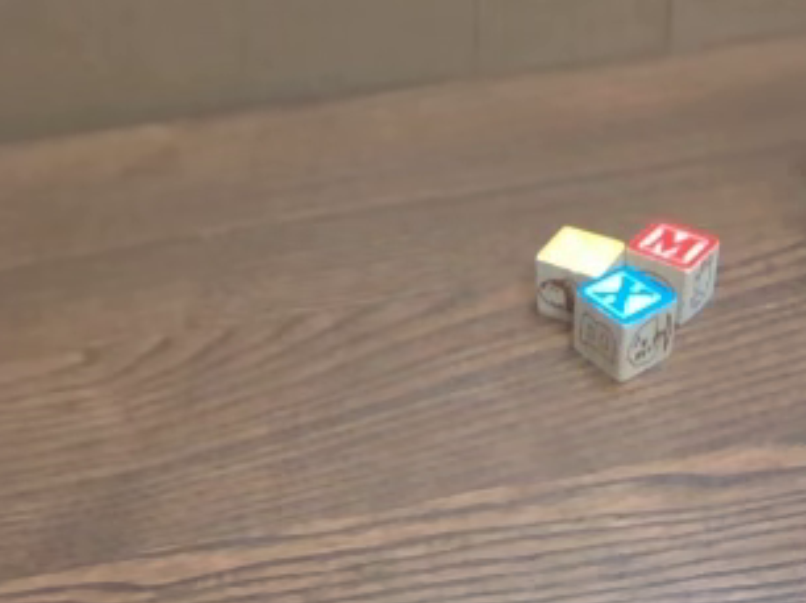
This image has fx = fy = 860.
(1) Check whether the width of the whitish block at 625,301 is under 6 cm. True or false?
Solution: true
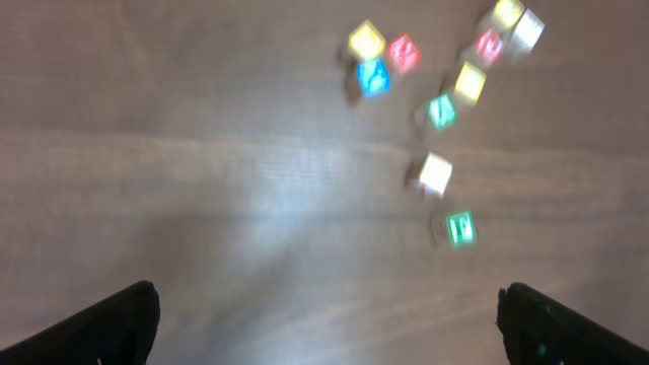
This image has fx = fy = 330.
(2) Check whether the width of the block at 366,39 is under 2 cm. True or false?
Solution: false
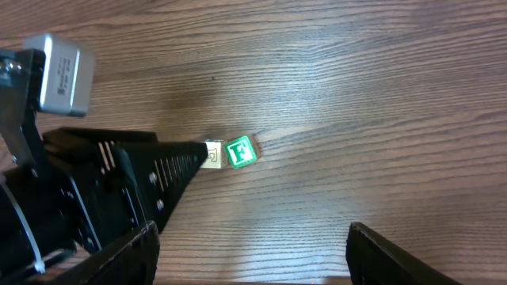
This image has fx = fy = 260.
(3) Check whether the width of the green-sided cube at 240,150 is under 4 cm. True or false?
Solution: true
